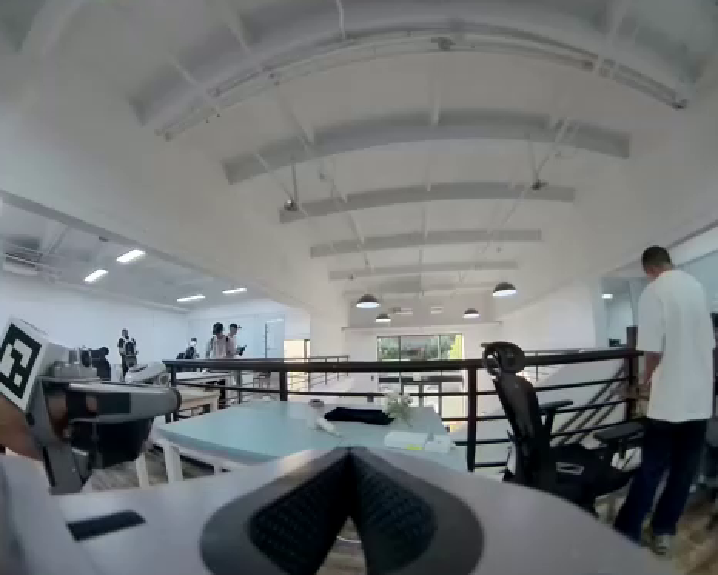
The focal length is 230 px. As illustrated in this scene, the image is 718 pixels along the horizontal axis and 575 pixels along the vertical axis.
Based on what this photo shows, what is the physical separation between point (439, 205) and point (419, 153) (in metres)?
1.351

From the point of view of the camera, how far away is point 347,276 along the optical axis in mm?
6386

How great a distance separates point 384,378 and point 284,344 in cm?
363.6

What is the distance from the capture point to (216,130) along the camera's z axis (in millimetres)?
2369

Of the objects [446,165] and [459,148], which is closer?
[459,148]

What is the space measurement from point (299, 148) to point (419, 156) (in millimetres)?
1653

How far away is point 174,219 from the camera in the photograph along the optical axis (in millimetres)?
2595

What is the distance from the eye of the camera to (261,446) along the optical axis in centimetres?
64.4

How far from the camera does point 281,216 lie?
14.508 ft

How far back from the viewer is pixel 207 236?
10.218ft

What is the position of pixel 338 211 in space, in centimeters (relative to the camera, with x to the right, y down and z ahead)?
(-36.9, -137.0, 418.7)

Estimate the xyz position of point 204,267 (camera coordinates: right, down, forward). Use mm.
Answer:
(-2261, -361, 3075)

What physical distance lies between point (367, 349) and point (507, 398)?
5.340 meters

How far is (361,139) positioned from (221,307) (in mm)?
5392

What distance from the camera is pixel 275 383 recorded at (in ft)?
15.294

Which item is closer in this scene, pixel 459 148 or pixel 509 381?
pixel 509 381

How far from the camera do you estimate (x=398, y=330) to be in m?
6.201

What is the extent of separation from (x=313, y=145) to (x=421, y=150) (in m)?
1.428

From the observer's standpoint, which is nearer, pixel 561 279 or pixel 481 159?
pixel 481 159

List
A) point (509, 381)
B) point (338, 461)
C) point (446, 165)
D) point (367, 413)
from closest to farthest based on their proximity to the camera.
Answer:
point (338, 461), point (509, 381), point (367, 413), point (446, 165)

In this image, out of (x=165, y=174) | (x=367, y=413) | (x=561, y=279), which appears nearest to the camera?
(x=367, y=413)

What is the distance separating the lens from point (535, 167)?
3.014 meters

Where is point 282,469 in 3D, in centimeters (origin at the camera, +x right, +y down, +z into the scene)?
(-2.9, 6.8, 6.9)
